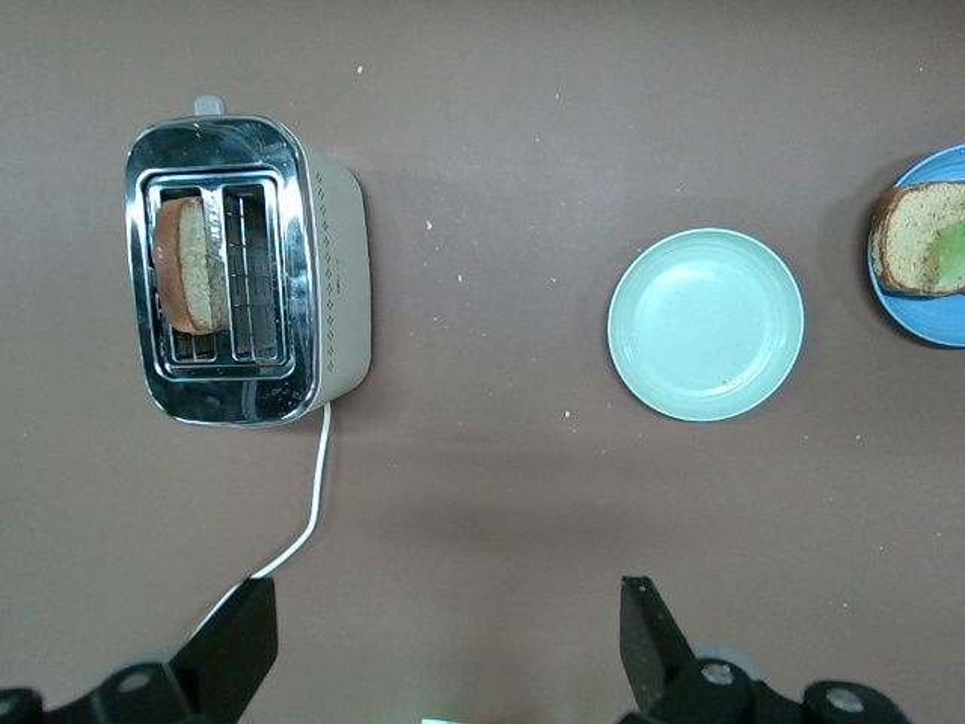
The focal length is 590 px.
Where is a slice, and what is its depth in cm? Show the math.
Pixel: (189, 264)
Opposite edges: (181, 200), (197, 334)
Size in the image = sqrt((197 - 181)**2 + (334 - 200)**2) = 135 px
Real size ~ 10.0 cm
Distance from the camera = focal length * real size / size in the image = 590 * 10.0 / 135 = 43.7 cm
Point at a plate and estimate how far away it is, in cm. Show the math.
Pixel: (704, 325)
Opposite edges: (608, 324), (802, 324)
Size in the image = 802 - 608 = 194 px
Real size ~ 19.6 cm
Distance from the camera = focal length * real size / size in the image = 590 * 19.6 / 194 = 59.6 cm
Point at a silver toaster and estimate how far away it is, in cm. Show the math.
Pixel: (282, 207)
Opposite edges: (237, 115), (261, 424)
Size in the image = sqrt((261 - 237)**2 + (424 - 115)**2) = 310 px
Real size ~ 24.2 cm
Distance from the camera = focal length * real size / size in the image = 590 * 24.2 / 310 = 46.1 cm
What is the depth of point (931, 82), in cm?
57.6
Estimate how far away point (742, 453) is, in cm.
63.2
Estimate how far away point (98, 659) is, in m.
0.717
